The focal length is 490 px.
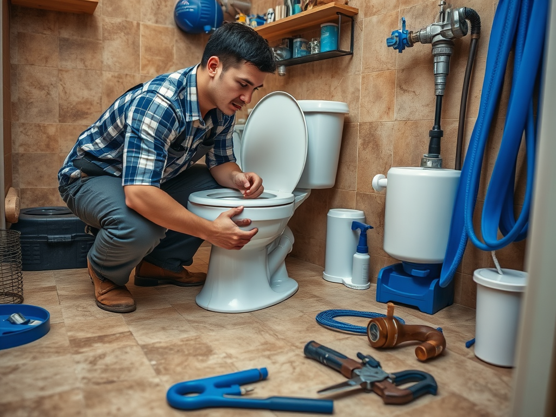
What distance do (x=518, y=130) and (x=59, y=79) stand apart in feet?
7.02

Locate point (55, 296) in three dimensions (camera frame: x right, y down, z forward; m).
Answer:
(-0.82, 0.32, 1.78)

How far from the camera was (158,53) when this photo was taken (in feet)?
8.79

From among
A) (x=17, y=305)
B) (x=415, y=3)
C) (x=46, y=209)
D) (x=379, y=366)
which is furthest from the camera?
(x=46, y=209)

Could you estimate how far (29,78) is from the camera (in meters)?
2.40

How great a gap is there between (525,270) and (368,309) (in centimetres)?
53

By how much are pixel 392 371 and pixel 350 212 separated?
3.14 feet

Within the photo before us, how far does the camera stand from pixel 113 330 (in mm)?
1476

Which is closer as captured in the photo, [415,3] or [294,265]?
[415,3]

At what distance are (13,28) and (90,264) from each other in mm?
1364

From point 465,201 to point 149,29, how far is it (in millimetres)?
1941

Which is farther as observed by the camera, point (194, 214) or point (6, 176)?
point (6, 176)

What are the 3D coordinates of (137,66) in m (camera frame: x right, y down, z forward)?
(-0.76, -0.77, 2.63)

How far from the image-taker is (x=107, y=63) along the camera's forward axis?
2.56 m

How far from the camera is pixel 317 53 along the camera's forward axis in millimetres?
2148

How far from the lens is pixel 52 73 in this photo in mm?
2453

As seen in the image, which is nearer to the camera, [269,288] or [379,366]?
[379,366]

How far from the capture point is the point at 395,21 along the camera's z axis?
1932 millimetres

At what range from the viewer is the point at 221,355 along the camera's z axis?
1.32 m

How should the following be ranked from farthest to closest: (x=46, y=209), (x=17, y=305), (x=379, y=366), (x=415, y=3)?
(x=46, y=209)
(x=415, y=3)
(x=17, y=305)
(x=379, y=366)

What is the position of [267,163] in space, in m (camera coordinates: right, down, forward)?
(-0.04, -0.19, 2.03)

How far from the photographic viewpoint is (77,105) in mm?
2521

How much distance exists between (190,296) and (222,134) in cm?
64
